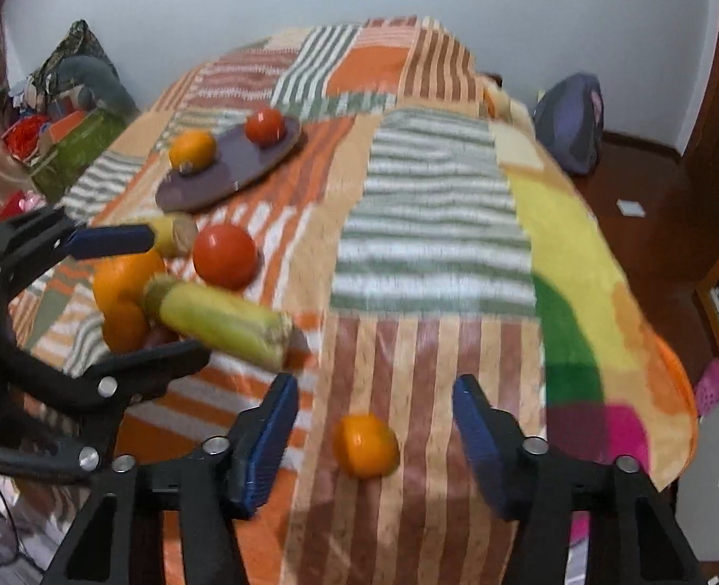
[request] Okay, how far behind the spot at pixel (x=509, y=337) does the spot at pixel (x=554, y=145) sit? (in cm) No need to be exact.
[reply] 87
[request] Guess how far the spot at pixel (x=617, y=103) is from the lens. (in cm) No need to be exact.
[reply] 103
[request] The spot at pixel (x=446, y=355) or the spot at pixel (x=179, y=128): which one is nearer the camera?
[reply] spot at pixel (x=446, y=355)
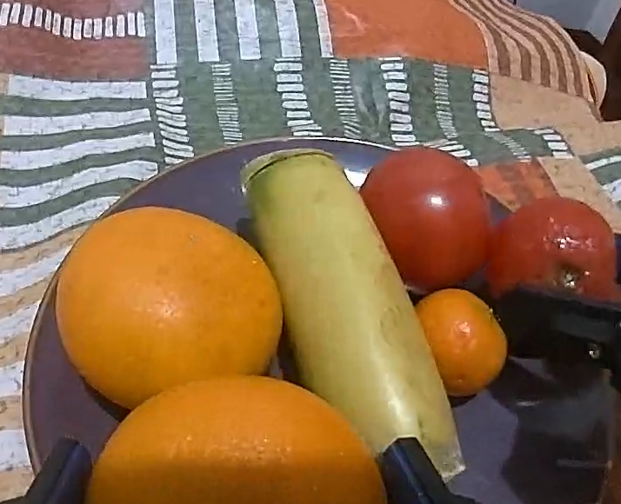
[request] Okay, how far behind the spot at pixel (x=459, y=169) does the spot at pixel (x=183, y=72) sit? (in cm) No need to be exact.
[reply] 10
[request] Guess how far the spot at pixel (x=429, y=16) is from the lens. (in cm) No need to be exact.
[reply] 33
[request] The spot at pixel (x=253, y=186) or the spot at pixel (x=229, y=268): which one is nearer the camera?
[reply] spot at pixel (x=229, y=268)
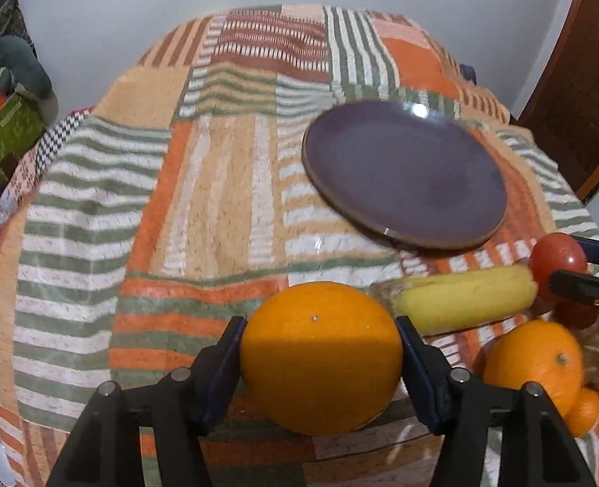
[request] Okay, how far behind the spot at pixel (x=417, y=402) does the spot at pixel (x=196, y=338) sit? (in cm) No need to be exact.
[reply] 7
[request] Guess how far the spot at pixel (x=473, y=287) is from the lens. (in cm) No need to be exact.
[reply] 12
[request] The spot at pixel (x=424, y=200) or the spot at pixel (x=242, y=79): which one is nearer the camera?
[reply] spot at pixel (x=424, y=200)
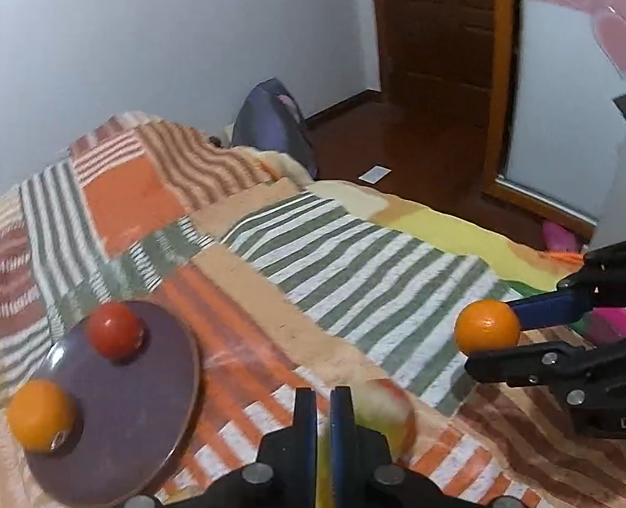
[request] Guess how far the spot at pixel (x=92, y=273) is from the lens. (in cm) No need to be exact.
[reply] 41
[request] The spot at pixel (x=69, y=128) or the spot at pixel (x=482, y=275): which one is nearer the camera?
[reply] spot at pixel (x=482, y=275)
